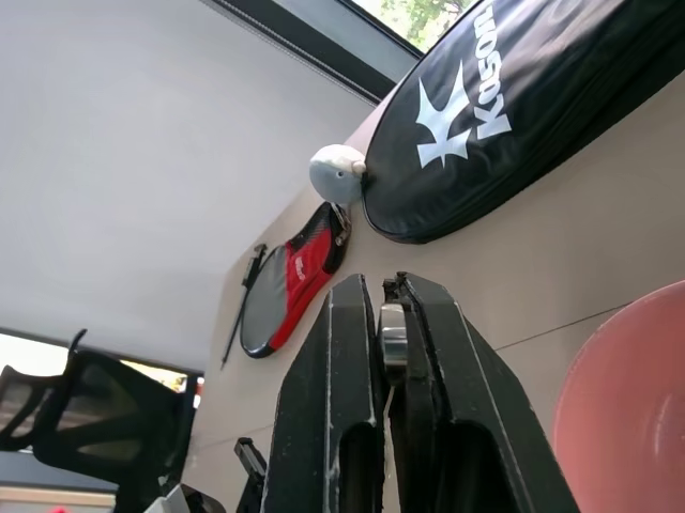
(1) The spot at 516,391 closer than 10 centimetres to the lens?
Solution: Yes
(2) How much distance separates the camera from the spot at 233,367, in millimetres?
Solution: 687 millimetres
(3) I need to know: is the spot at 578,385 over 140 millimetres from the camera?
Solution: Yes
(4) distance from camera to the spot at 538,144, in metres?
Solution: 0.282 metres
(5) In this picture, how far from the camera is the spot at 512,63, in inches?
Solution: 12.0 inches
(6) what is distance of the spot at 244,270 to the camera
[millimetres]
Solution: 817 millimetres
